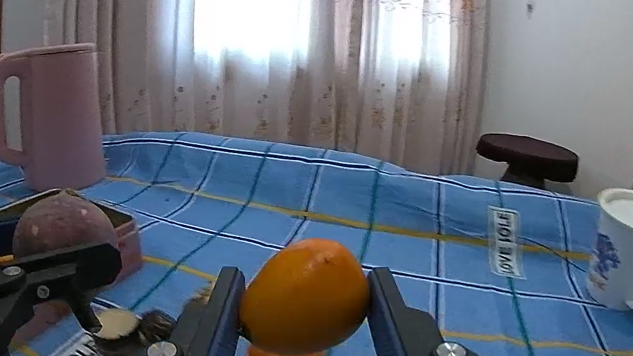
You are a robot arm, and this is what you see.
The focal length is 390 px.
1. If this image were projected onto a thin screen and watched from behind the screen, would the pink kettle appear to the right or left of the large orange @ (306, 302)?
right
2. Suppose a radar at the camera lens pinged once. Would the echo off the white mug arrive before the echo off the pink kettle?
yes
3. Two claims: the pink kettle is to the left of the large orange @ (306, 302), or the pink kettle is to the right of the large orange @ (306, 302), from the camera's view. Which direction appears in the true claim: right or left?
left
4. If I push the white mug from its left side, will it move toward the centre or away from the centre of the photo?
away from the centre
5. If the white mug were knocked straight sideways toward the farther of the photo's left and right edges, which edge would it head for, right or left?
left
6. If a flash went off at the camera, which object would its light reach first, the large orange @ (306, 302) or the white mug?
the large orange
